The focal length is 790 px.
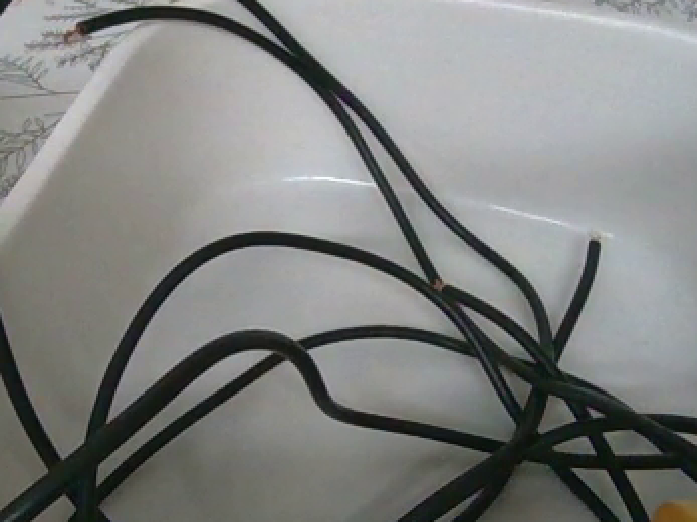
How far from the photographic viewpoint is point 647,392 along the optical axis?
0.670ft

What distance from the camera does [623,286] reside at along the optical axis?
226 millimetres

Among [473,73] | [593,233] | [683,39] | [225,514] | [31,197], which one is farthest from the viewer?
[593,233]

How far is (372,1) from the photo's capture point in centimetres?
20.4

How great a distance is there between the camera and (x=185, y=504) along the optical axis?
17.2 cm

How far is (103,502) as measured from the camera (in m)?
0.170

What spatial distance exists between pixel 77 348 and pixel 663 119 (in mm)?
151

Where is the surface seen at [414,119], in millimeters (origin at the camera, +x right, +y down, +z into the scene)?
(18, -40, 224)

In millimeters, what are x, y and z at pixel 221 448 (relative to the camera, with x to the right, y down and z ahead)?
(-30, 44, 181)

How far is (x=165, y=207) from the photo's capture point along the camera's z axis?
21.4cm

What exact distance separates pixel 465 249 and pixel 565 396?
0.064 m

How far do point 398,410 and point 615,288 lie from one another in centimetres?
7.5

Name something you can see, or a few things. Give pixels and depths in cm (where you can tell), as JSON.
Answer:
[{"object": "white tray", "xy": [442, 7], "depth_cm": 20.2}, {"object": "black cables", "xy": [276, 340]}]

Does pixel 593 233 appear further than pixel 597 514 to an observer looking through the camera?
Yes

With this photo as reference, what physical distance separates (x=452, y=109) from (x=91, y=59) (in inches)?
5.52

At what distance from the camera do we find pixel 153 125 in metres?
0.198

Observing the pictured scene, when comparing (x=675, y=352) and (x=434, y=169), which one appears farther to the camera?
(x=434, y=169)

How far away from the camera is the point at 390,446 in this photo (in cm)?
18.5
